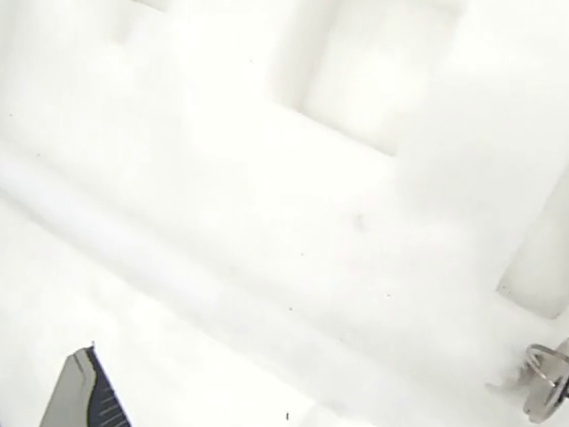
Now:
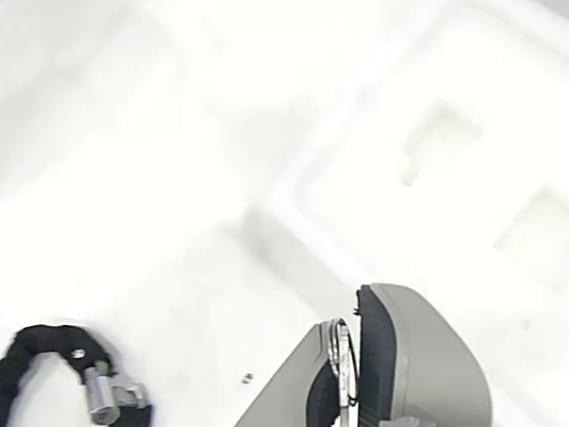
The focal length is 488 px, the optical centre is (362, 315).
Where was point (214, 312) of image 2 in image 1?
[12, 299]
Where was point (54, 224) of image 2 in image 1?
out of view
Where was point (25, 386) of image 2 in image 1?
out of view
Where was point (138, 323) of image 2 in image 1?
out of view
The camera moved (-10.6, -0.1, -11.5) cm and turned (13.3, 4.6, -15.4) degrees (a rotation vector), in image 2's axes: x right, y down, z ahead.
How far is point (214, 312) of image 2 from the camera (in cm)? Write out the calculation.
In image 1: (12, 299)
Lens distortion: too large to triangulate
Estimated depth ≈ 37.1 cm
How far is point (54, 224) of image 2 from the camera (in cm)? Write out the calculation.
In image 1: out of view, so can't triangulate
Estimated depth ≈ 41.8 cm
